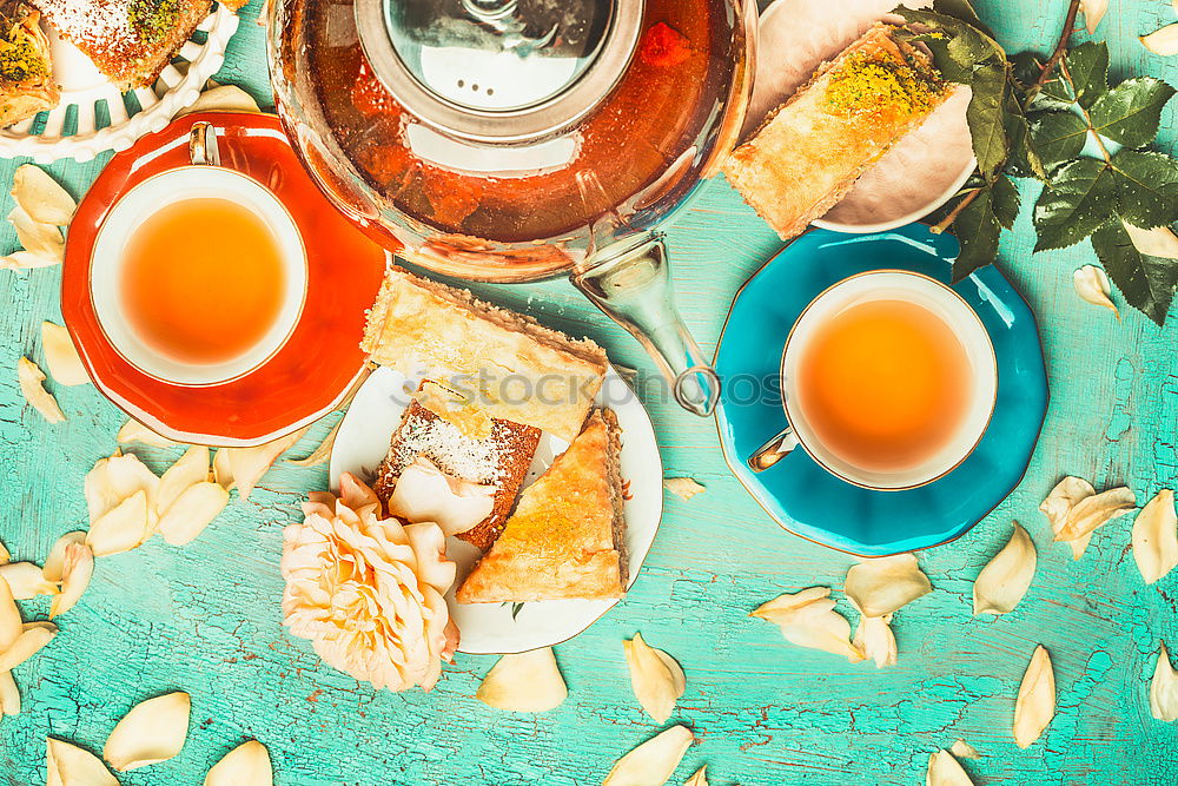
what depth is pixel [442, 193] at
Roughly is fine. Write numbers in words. thirteen inches
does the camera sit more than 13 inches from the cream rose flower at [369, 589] yes
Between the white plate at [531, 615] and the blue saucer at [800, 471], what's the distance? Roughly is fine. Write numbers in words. five inches
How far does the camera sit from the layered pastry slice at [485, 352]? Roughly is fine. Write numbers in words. eighteen inches
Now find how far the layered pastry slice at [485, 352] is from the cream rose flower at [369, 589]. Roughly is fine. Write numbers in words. four inches
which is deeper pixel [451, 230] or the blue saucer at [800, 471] the blue saucer at [800, 471]
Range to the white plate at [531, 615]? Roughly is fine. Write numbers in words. eighteen inches
